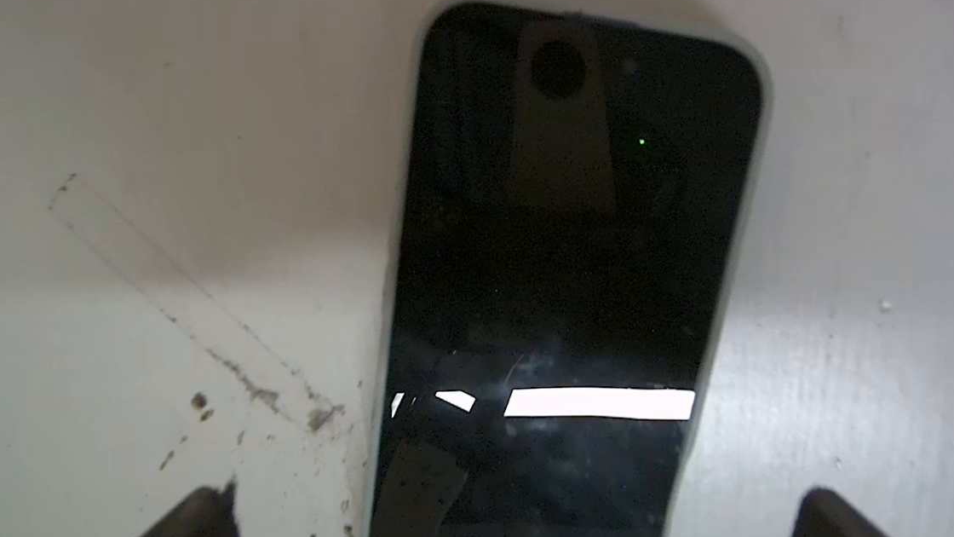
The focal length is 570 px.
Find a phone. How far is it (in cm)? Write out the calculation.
Position in the image: (582, 143)
Endpoints: (391, 305), (703, 366)
Span in pixels = sqrt((703 - 391)**2 + (366 - 305)**2) = 318 px
Real span ~ 7.3 cm
Distance from the camera = focal length * real span / span in pixels = 570 * 7.3 / 318 = 13.1 cm
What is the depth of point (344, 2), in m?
0.128
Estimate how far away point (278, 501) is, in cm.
15.3
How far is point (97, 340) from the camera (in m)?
0.147
